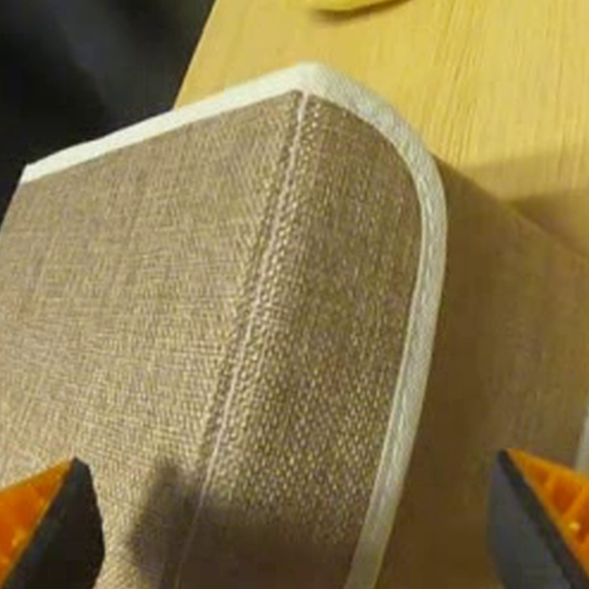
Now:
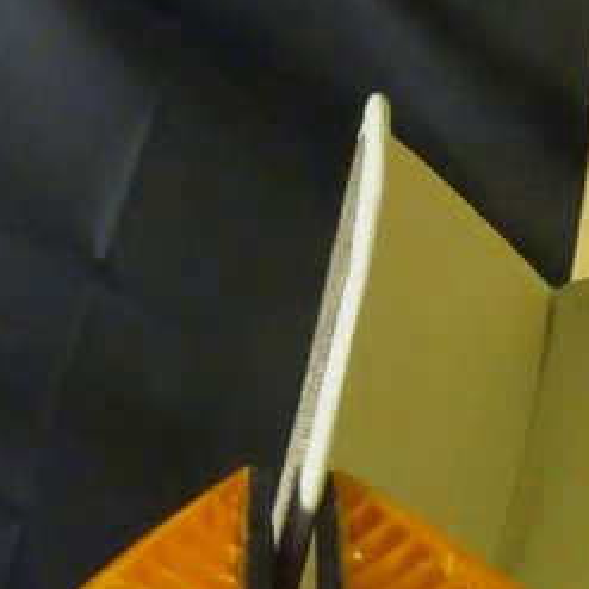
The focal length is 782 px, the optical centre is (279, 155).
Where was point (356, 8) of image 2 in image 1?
out of view
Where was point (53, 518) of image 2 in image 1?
out of view
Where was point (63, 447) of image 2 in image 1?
out of view
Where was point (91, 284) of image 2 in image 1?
out of view
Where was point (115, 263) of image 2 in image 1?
out of view
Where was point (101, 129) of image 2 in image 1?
out of view
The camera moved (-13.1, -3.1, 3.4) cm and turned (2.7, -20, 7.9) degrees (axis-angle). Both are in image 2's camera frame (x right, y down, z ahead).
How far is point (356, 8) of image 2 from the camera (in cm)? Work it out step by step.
Match in image 1: out of view, so can't triangulate
Estimated depth ≈ 99.2 cm
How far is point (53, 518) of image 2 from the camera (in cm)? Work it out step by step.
Match in image 1: out of view, so can't triangulate
Estimated depth ≈ 78.8 cm
